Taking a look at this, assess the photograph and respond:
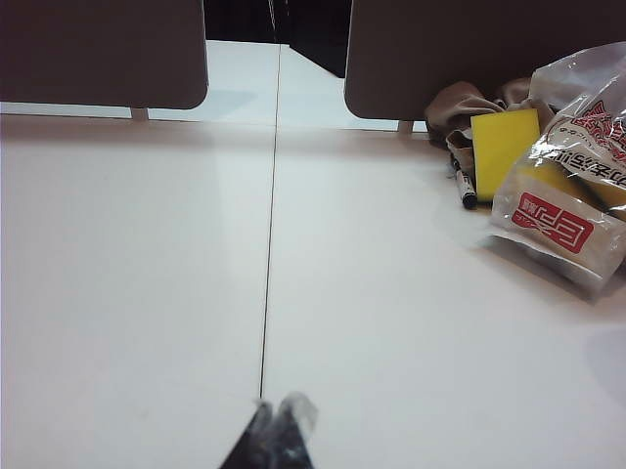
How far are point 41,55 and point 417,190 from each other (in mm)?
523

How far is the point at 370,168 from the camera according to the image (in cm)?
57.3

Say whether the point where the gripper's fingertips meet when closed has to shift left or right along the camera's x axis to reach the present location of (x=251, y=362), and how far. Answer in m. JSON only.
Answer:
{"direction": "left", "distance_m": 0.034}

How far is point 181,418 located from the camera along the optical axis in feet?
0.81

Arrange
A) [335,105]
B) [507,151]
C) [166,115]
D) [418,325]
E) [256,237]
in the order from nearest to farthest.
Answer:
[418,325], [256,237], [507,151], [166,115], [335,105]

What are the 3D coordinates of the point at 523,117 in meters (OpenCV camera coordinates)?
(0.228, -0.128, 0.496)

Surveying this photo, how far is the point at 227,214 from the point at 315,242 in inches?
3.86

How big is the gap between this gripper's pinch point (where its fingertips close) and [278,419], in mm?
11

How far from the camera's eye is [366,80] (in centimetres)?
64.2

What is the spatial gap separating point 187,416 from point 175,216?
0.23m

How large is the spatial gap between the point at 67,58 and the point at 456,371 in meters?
0.62

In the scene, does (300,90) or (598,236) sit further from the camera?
(300,90)

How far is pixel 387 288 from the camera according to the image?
0.36 metres

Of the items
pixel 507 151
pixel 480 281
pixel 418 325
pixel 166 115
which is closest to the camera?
pixel 418 325

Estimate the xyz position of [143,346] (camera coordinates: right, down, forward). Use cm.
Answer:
(-11.4, 7.4, 29.0)

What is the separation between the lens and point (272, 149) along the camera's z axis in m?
0.60

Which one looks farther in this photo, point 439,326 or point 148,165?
point 148,165

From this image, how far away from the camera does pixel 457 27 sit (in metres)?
0.59

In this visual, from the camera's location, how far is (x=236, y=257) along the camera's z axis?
0.38 m

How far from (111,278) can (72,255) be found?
0.05 m

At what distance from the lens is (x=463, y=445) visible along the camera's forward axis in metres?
0.25

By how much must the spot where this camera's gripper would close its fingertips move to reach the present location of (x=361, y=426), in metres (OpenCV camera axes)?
(0.033, 0.072, 0.156)

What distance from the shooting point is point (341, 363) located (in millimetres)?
289

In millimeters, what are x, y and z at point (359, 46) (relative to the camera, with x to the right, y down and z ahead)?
(56, -257, 613)

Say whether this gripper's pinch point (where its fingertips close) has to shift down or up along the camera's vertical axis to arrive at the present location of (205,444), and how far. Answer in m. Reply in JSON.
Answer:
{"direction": "down", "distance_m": 0.074}

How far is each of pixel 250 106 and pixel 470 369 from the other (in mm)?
606
